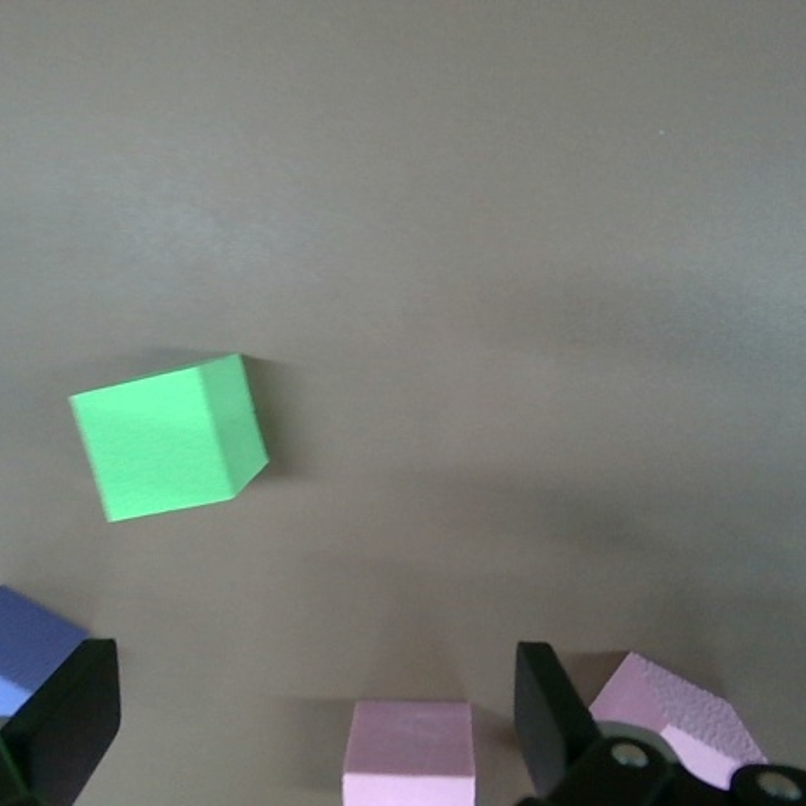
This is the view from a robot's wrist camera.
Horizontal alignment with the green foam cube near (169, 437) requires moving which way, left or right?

left

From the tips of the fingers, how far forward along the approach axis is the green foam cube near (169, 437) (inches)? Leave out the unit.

5.2

